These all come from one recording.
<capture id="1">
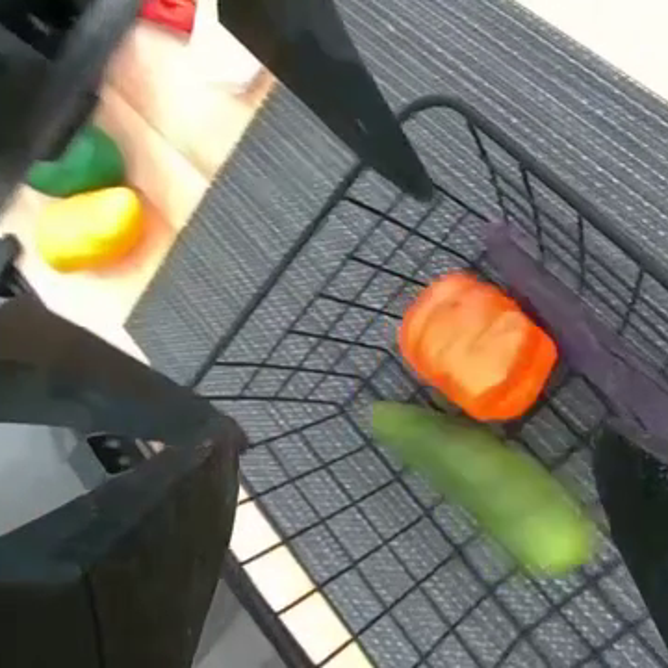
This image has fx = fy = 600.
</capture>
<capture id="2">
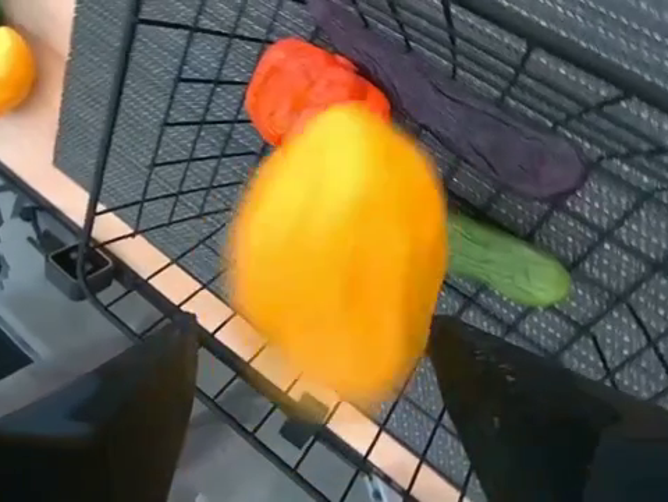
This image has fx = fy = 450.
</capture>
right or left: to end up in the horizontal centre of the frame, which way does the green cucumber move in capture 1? left
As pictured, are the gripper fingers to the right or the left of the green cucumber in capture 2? left
